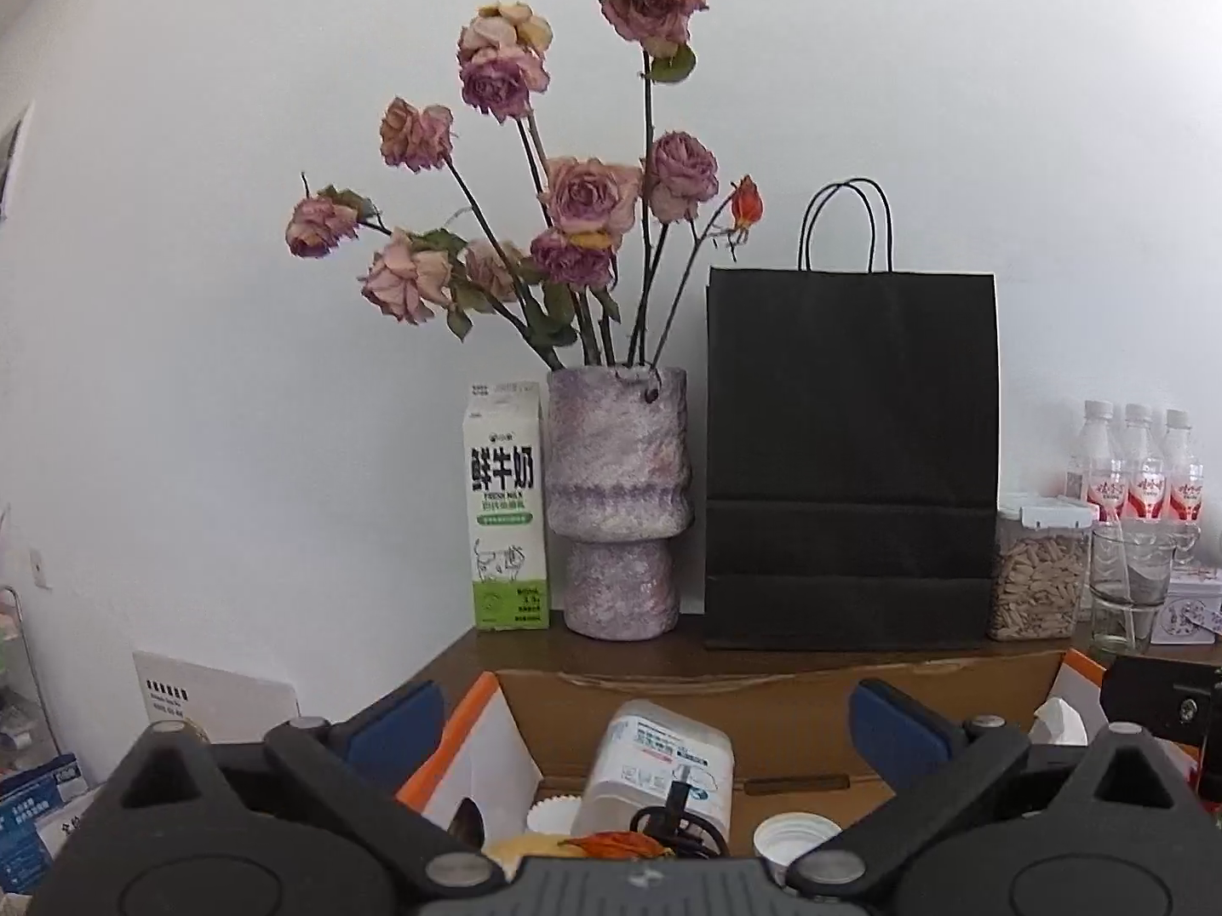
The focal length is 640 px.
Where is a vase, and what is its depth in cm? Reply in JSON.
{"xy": [617, 502], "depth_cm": 54.0}
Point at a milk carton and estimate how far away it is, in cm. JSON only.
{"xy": [507, 512], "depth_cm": 58.6}
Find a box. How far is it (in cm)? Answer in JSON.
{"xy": [771, 682], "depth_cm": 31.9}
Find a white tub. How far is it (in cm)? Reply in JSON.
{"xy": [663, 763], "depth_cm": 27.2}
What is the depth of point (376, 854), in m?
0.061
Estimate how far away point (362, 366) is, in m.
0.690
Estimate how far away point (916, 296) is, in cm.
48.5
